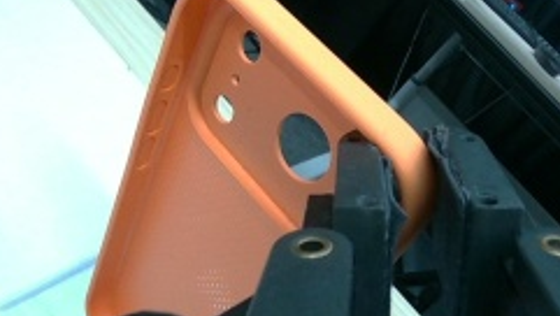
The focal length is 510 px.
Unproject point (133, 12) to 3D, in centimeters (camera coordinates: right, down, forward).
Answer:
(-14.2, -14.4, 52.3)

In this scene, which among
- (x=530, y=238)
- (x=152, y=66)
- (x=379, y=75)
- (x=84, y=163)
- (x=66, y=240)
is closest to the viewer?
(x=530, y=238)

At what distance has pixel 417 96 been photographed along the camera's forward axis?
161.3cm

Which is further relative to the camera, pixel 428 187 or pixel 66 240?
pixel 66 240

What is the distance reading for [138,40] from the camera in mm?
494

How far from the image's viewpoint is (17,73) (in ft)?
1.183

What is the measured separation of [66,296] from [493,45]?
868 millimetres

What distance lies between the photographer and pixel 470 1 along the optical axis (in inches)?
45.09

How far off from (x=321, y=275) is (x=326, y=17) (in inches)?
74.69

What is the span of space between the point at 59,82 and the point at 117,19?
14.5cm

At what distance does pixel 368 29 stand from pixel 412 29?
174 millimetres

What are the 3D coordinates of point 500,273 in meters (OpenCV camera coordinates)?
(0.034, 0.018, 0.073)

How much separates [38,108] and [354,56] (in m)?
1.446

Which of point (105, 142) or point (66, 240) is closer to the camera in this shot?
point (66, 240)

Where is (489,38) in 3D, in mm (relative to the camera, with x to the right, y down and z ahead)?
(402, -231, 914)

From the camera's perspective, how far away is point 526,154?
1.707 meters

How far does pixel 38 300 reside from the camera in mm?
270

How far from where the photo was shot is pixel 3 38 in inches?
14.77

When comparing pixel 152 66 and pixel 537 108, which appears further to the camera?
pixel 537 108

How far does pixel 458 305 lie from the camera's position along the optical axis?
0.077 meters

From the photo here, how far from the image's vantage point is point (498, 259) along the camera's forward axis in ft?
0.239

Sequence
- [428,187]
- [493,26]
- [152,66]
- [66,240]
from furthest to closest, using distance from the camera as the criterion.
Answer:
[493,26] > [152,66] > [66,240] > [428,187]
